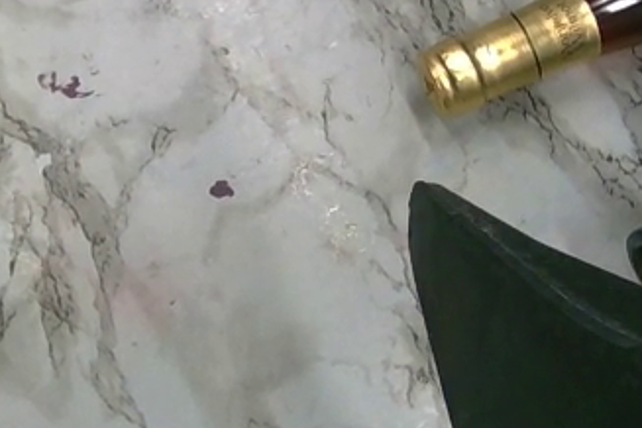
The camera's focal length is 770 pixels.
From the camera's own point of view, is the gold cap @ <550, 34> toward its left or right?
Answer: Right.
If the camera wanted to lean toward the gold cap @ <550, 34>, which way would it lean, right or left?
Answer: Right.
